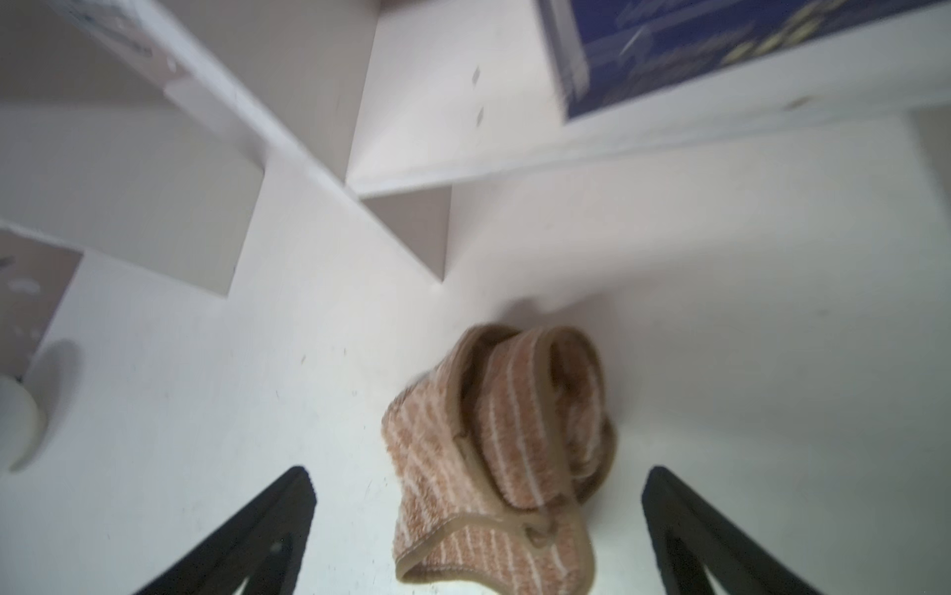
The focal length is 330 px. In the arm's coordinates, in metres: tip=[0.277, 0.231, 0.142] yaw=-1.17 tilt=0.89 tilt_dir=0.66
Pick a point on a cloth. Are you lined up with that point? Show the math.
Cloth: pixel (494, 453)
Spot straight below the gripper: (523, 467)
Gap right in the image ≈ -0.015 m
Gap up in the image ≈ 0.006 m
Image right, in the arm's axes = (cos(yaw), sin(yaw)) = (cos(-1.17), sin(-1.17)) = (0.390, -0.921)
Image up, in the arm's axes = (-sin(yaw), cos(yaw)) = (0.921, 0.390)
Move = gap right × image right + gap up × image up = -0.015 × (0.390, -0.921) + 0.006 × (0.921, 0.390) = (0.000, 0.016) m
Goal = tip + move = (0.277, 0.231) + (0.000, 0.016) = (0.277, 0.247) m
Length of the move = √(0.000² + 0.016²) = 0.016 m
Lined up (within 0.02 m)? 0.016 < 0.02, so yes
